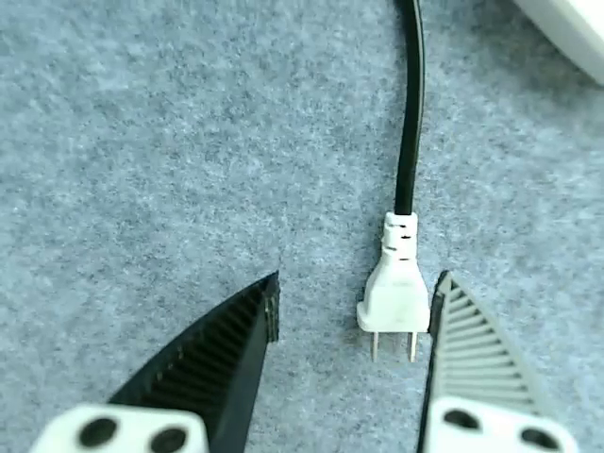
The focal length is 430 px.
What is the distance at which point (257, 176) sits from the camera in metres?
0.134

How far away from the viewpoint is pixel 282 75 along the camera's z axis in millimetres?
123

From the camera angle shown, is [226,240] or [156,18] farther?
[226,240]

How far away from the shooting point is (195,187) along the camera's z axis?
13.6cm

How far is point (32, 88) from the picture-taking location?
0.129 meters

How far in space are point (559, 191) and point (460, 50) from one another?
53 millimetres

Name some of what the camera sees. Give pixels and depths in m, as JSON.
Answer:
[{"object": "grey carpet", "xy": [142, 142], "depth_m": 0.132}, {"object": "white plug", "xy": [395, 300], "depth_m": 0.135}]

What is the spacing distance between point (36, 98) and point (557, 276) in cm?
17.3

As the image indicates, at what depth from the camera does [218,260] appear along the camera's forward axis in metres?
0.145

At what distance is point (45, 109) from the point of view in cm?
13.1

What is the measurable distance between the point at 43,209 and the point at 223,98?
71mm

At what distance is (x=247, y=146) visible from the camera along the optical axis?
0.430 ft

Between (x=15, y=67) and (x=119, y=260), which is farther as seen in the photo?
(x=119, y=260)

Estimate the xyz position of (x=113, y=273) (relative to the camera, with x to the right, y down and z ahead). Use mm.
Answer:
(-66, 16, 149)

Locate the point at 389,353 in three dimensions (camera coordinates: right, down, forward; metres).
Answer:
(0.031, 0.045, 0.154)

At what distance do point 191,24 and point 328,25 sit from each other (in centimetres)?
3.9

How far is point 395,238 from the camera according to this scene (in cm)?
12.9
